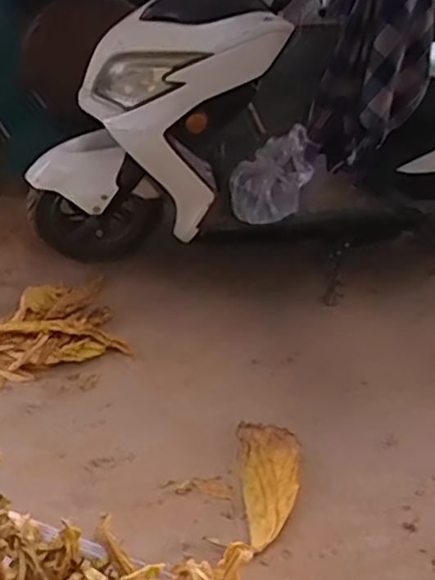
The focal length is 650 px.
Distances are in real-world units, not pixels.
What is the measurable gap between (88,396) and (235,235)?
0.63 meters

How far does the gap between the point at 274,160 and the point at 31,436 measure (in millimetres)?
1098

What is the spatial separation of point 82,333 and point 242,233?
21.48 inches

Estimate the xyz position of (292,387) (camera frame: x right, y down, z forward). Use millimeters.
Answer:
(204, 269, 1774)

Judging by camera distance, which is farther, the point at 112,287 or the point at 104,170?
the point at 112,287

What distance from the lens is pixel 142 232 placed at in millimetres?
2011

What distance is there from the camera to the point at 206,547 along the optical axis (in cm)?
135.8

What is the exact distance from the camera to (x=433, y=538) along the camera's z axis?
4.692 feet

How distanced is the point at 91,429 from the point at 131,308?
454 mm

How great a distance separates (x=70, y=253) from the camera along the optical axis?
6.948 feet

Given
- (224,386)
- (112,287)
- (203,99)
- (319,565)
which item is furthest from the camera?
(112,287)

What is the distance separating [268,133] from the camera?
7.988 feet

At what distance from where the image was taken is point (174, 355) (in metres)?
1.82

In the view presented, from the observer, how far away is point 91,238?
79.52 inches

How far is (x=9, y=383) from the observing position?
5.591 feet

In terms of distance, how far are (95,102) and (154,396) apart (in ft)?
2.64

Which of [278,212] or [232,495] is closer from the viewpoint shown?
[232,495]

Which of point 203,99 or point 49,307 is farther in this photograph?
point 49,307

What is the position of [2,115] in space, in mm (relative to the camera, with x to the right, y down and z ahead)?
(-760, -614, 2285)

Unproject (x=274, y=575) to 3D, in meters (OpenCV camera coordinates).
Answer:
(0.120, 0.603, 1.338)

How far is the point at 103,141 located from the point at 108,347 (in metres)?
0.57

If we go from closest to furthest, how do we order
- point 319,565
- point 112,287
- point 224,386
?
point 319,565 < point 224,386 < point 112,287

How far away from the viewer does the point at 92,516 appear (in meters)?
1.39
